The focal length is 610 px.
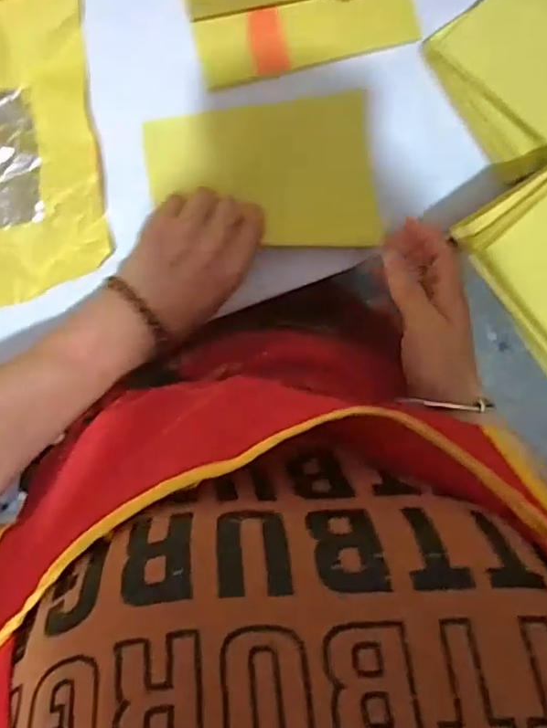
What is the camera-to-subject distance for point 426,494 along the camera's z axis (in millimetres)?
216

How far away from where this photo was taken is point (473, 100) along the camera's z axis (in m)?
0.42

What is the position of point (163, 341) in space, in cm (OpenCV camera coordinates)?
(-6.9, -1.5, 37.3)

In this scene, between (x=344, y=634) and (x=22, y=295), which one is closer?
(x=344, y=634)

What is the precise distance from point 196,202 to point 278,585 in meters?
0.27

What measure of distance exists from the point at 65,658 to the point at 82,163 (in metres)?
0.34

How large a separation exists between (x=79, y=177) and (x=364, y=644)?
0.35 meters

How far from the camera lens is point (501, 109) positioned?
0.41 metres

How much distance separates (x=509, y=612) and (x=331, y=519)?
0.180 ft

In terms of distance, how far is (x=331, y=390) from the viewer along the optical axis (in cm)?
41.0

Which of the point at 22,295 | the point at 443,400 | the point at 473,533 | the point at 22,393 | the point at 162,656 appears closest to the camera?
the point at 162,656

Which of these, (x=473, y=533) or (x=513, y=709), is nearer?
(x=513, y=709)

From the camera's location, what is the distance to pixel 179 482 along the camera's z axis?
20.7cm

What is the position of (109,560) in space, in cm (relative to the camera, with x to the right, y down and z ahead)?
(-5.0, 5.9, 18.8)

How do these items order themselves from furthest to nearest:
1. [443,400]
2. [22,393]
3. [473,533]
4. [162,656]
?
1. [443,400]
2. [22,393]
3. [473,533]
4. [162,656]

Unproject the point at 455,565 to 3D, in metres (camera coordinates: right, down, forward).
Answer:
(0.053, 0.058, 0.188)

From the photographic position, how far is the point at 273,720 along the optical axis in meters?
0.16

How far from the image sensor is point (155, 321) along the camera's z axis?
365 mm

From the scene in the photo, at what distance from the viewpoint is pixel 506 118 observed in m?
0.41

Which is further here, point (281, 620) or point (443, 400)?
point (443, 400)

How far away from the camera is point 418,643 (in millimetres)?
174

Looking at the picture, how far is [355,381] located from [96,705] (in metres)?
0.28

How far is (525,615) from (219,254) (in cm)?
26.0
